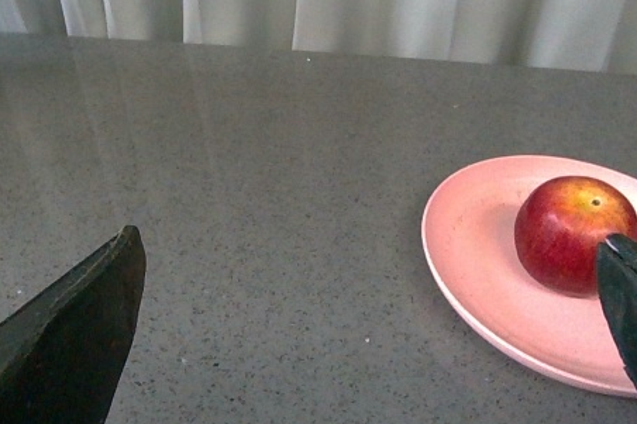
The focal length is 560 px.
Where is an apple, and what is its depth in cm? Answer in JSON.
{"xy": [572, 212], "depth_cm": 36.5}
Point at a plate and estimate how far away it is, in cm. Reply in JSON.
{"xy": [522, 324], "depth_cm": 37.3}
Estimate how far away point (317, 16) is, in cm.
73.5
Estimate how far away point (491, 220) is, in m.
0.460
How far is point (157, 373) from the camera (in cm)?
34.5
